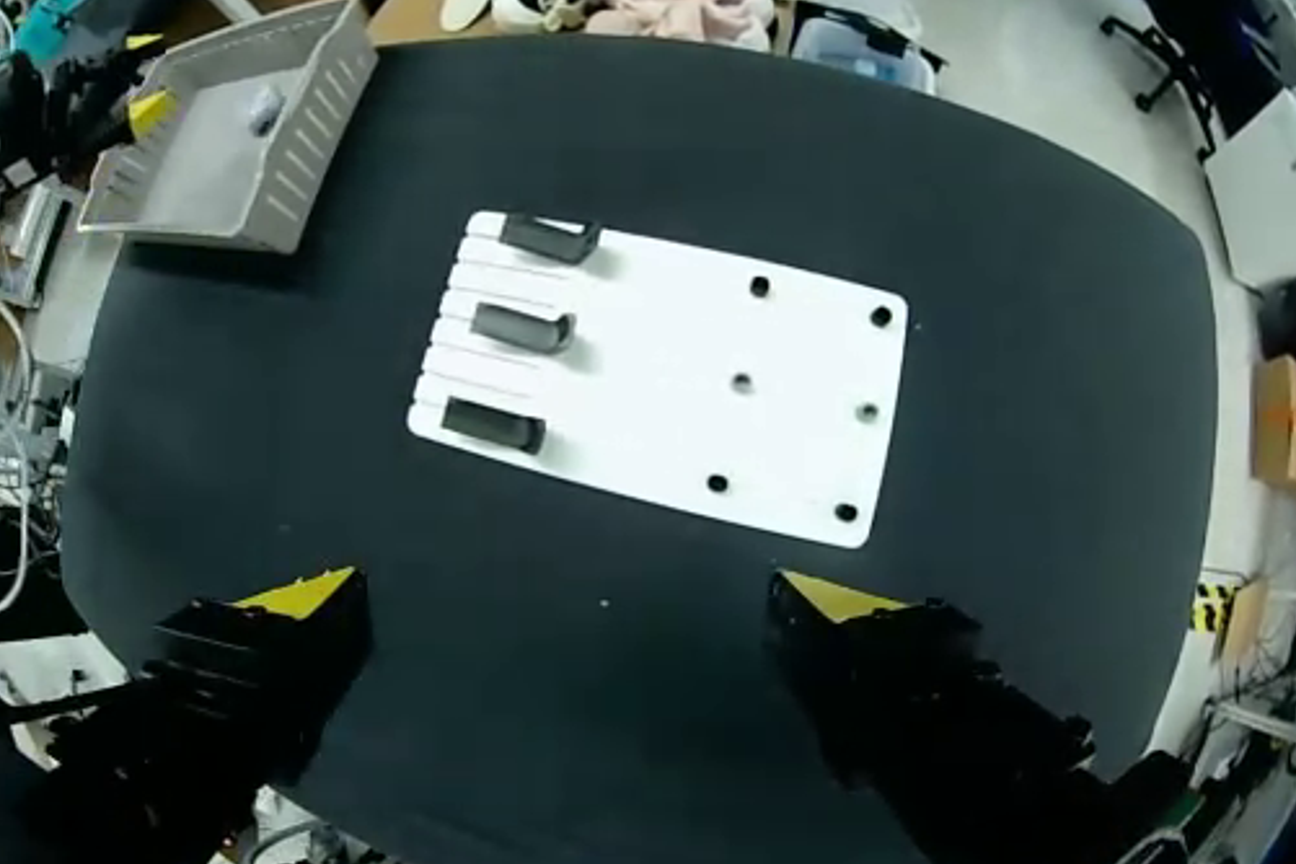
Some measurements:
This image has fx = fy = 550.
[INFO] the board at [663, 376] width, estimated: 16.0 centimeters
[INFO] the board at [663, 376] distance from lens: 32.3 centimeters
